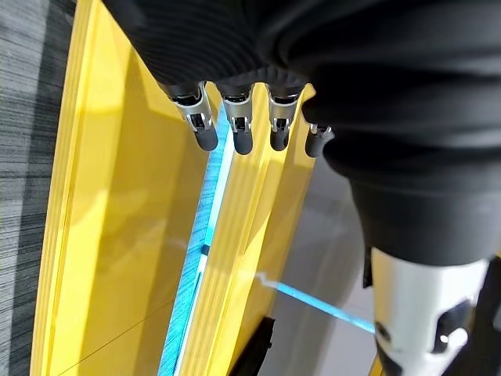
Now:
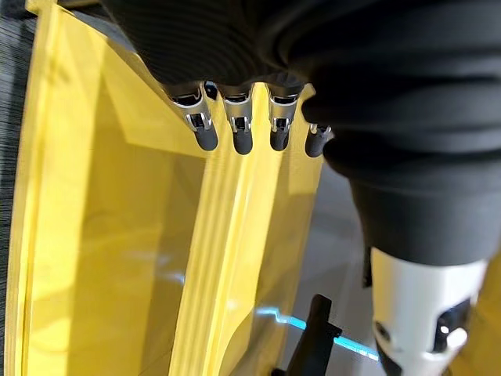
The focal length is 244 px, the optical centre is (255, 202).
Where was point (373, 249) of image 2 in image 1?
on the gripper
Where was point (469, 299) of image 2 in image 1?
on the gripper
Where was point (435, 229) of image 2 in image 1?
on the gripper
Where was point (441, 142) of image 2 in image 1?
on the gripper
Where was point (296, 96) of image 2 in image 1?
on the gripper
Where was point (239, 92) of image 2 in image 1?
on the gripper
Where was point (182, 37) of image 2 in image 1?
on the gripper
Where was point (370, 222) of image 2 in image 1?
on the gripper
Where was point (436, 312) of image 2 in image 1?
on the gripper
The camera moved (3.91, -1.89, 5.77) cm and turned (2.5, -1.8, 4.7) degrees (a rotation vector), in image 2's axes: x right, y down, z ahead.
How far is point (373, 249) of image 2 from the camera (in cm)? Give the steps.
In image 1: it moves with the camera, so can't triangulate
Depth by eye ≈ 6.7 cm
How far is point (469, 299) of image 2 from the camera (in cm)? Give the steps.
In image 1: it moves with the camera, so can't triangulate
Depth by eye ≈ 6.1 cm
